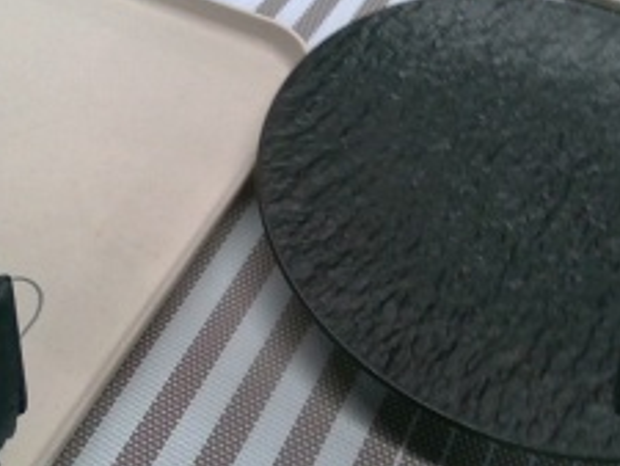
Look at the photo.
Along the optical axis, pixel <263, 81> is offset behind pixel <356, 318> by 0.084 m.
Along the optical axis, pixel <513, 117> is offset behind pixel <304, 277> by 0.059 m.
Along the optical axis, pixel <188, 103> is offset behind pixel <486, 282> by 0.052 m.
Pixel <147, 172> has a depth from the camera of 0.248 m.
